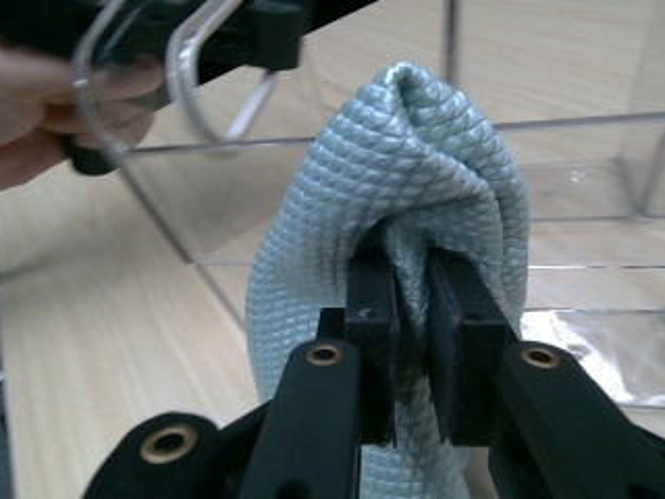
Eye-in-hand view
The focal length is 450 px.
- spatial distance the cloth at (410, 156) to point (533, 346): 39 mm
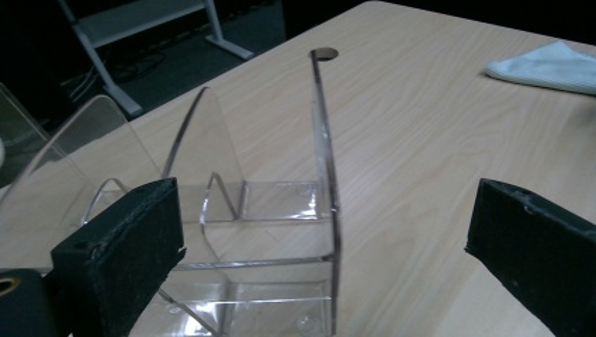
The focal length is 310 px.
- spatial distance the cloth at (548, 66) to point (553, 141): 132 mm
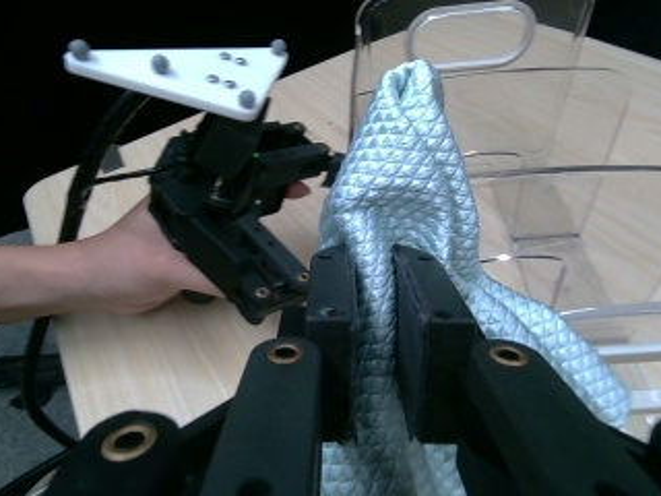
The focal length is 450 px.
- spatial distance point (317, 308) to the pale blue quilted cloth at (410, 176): 36 mm
